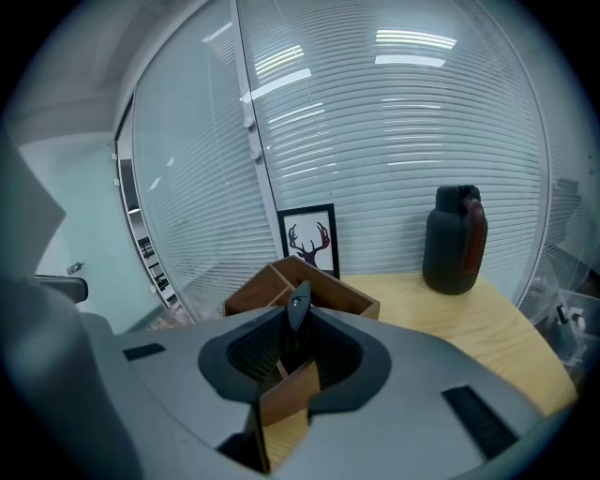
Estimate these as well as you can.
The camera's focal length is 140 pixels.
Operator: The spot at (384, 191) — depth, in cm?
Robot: approximately 31.8 cm
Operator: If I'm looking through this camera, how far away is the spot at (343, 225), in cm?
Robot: approximately 37.8 cm
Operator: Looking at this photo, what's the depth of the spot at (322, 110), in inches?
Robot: approximately 11.5 in
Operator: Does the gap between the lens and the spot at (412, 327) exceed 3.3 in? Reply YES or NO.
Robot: YES
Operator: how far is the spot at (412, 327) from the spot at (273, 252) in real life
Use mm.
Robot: approximately 421 mm
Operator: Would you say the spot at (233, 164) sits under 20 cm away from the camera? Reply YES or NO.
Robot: NO
